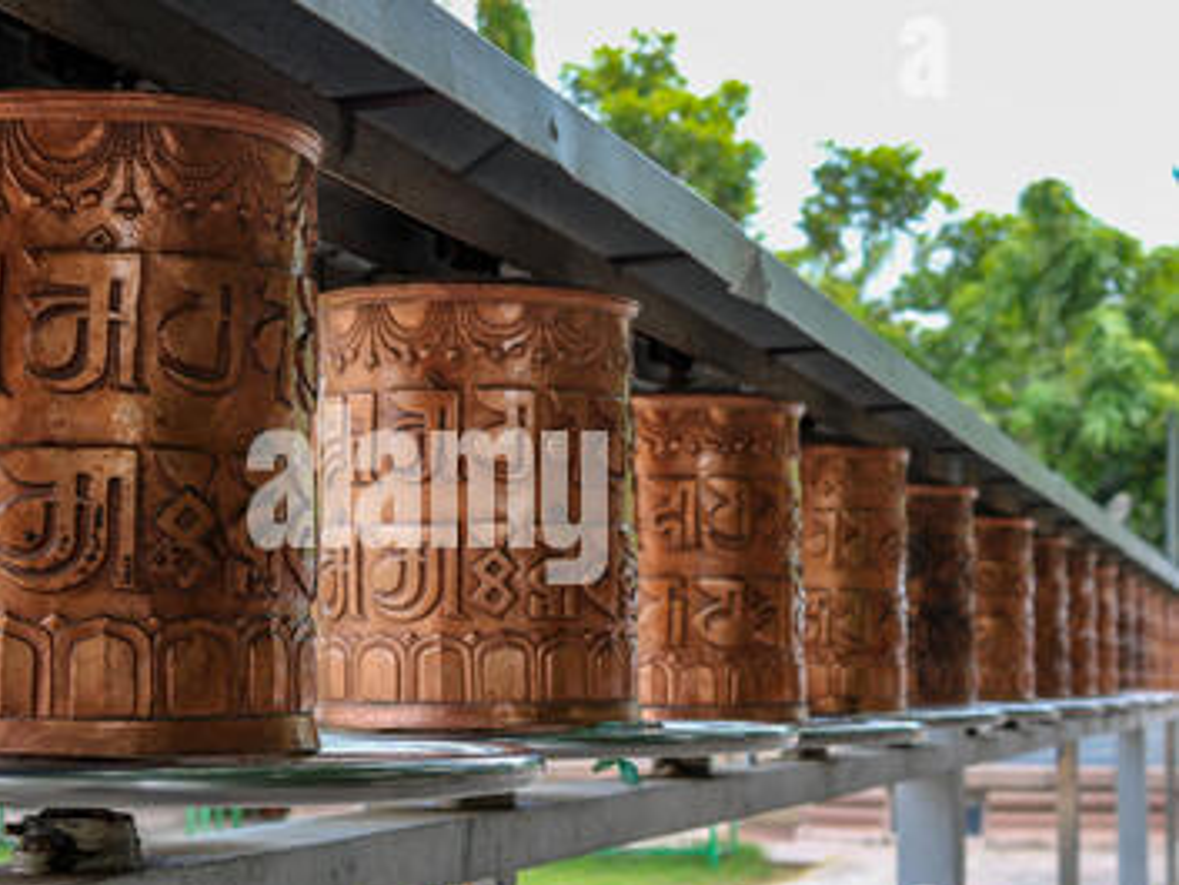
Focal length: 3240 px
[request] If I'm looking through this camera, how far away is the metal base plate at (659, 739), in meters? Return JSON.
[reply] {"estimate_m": 3.89}
